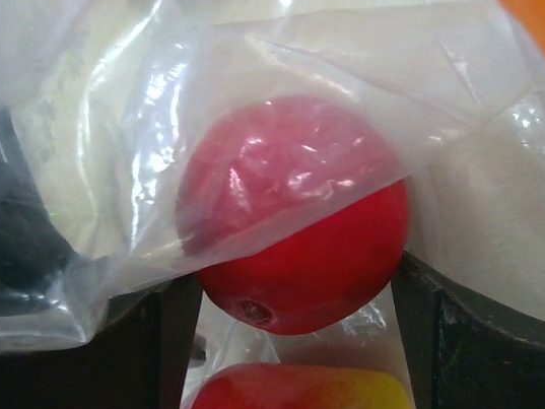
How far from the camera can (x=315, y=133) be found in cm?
10.9

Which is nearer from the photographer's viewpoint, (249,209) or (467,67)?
(249,209)

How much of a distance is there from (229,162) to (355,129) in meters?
0.038

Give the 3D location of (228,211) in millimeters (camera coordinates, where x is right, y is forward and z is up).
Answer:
(-11, 106, -2)

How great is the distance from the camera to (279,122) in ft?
0.355

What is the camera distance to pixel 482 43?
0.123 meters

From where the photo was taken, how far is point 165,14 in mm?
226

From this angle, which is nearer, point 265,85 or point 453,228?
point 453,228

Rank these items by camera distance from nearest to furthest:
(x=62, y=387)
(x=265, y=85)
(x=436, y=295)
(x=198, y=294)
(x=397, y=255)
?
(x=62, y=387) → (x=436, y=295) → (x=397, y=255) → (x=198, y=294) → (x=265, y=85)

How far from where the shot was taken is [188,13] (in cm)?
21.5

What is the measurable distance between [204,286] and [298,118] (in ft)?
0.194

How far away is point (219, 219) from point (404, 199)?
0.057 meters

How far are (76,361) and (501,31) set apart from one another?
0.460 feet

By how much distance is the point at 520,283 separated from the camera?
122 mm

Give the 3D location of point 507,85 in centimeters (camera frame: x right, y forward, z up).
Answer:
(7.3, 11.9, 3.7)

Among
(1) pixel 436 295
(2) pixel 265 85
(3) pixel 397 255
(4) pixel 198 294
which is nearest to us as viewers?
(1) pixel 436 295

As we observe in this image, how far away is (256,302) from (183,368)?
0.033m

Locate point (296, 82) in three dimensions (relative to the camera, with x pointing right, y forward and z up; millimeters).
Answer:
(10, 162, 49)

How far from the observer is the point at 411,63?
135mm

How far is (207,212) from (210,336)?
133 mm

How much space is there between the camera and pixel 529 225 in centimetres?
11.9

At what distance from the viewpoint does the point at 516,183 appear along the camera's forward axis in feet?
0.395

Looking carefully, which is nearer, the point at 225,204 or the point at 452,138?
the point at 225,204
